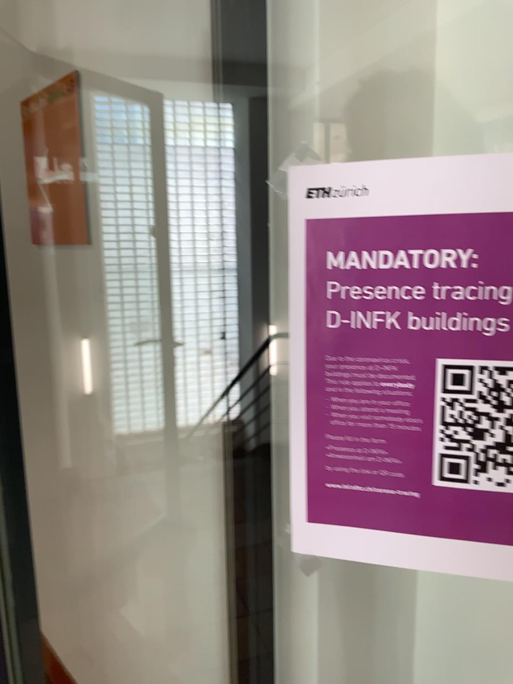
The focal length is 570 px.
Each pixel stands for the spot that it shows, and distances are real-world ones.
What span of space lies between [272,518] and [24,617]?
1.53ft

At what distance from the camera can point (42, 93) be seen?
1566 mm

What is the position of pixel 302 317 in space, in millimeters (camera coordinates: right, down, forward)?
(36, -13, 438)

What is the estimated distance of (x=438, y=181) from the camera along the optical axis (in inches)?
14.8

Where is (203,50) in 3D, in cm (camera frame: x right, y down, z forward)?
(-9, -49, 99)

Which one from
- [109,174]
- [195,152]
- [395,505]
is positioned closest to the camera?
[395,505]

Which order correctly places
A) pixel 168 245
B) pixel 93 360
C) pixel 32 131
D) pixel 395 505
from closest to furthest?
pixel 395 505
pixel 168 245
pixel 93 360
pixel 32 131

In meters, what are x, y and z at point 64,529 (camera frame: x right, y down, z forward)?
(-0.66, 0.67, 1.97)

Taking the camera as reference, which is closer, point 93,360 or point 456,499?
point 456,499

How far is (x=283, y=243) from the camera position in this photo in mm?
897

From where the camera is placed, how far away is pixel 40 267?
1.81 metres

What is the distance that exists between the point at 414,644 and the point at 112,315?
98cm

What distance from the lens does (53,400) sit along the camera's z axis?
1821 millimetres

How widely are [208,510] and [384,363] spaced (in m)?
0.86

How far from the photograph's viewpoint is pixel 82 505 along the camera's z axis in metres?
1.77

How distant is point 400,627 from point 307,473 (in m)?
0.80

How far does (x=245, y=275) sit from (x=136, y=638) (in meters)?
1.17

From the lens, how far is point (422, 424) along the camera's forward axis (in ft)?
1.35

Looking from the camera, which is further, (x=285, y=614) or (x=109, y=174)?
(x=109, y=174)

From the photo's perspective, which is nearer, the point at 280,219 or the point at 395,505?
the point at 395,505

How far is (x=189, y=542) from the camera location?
1257 mm

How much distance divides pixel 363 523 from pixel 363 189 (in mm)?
249

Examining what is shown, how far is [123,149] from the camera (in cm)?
129
